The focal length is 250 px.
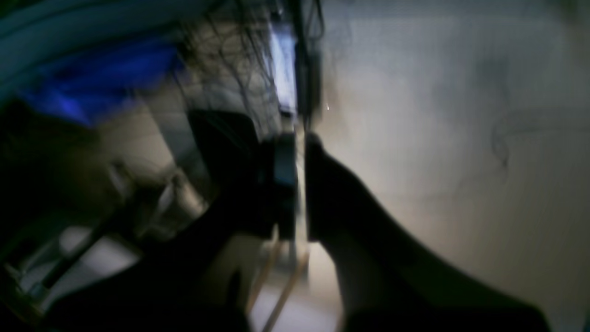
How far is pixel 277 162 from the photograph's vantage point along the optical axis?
9.2cm
